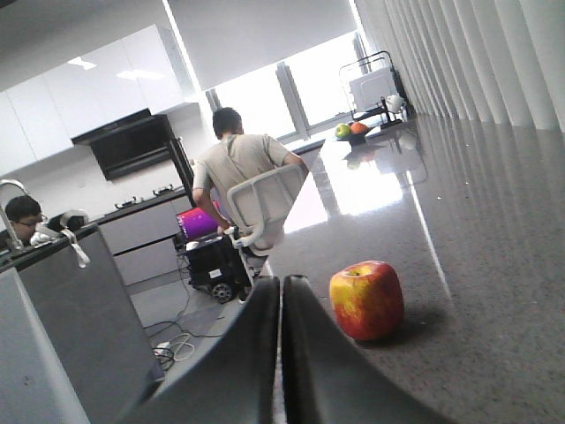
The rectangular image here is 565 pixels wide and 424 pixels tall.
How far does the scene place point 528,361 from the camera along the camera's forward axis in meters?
0.315

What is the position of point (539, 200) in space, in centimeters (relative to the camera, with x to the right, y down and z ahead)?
(36.0, 0.3, 61.2)

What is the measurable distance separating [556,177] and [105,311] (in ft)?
6.774

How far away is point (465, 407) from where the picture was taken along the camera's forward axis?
0.295 meters

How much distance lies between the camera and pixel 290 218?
3.638ft

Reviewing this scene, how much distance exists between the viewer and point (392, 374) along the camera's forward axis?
356 mm

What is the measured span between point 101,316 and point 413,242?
191.5 cm

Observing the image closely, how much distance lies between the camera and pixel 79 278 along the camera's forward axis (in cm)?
206.5

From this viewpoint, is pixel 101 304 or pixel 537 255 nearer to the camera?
pixel 537 255

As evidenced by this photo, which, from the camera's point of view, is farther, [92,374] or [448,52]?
[92,374]

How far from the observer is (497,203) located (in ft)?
2.181

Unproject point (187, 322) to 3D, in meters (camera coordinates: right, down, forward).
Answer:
(-0.684, 0.908, 3.198)

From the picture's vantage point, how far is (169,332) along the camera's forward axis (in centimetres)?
313.2

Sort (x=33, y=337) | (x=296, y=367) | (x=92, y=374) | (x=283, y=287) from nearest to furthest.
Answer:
1. (x=296, y=367)
2. (x=283, y=287)
3. (x=33, y=337)
4. (x=92, y=374)

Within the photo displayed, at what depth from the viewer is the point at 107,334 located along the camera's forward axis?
2.145 metres

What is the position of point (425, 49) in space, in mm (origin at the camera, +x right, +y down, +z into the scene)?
(637, -665, 1942)

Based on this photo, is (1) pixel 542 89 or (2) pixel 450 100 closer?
(1) pixel 542 89

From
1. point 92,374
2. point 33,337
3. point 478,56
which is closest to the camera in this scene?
point 478,56

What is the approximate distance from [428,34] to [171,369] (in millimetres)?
2208

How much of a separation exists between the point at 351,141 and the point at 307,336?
2304mm

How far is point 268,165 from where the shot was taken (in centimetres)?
242.5

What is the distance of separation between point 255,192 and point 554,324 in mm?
2001

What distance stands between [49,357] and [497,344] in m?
1.886
